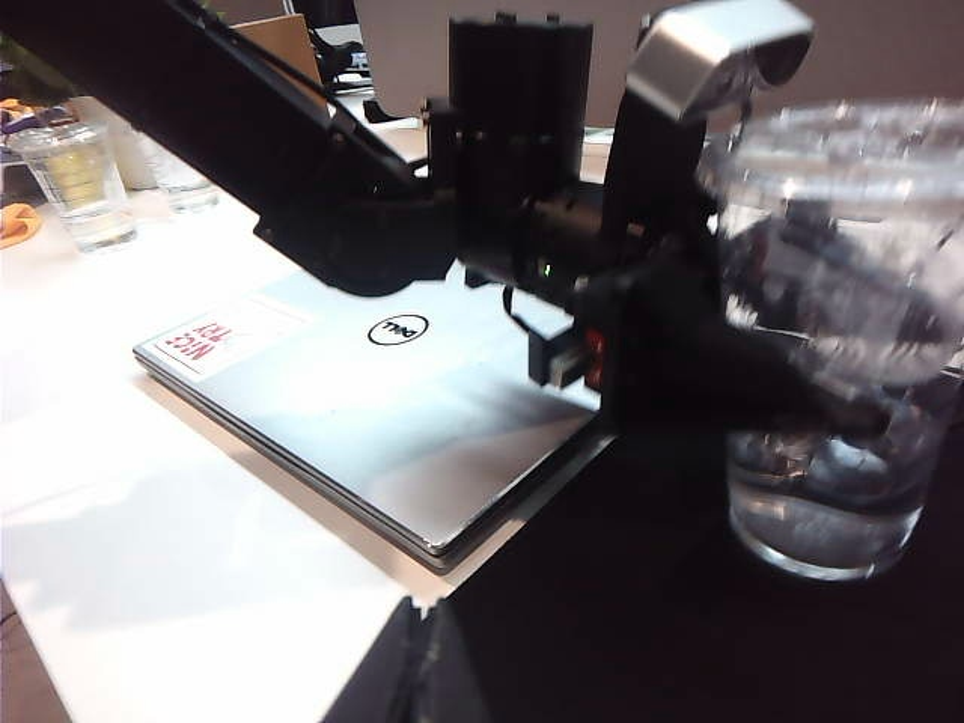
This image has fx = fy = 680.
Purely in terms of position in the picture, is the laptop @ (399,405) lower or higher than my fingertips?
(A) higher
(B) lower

A

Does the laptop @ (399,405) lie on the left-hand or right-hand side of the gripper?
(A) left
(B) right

A

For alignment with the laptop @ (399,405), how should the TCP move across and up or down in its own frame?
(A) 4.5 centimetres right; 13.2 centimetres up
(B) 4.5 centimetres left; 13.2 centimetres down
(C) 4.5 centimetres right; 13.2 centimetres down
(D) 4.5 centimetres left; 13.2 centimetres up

B

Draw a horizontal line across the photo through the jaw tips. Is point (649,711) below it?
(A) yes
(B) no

A

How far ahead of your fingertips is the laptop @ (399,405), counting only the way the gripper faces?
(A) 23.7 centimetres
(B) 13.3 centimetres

A

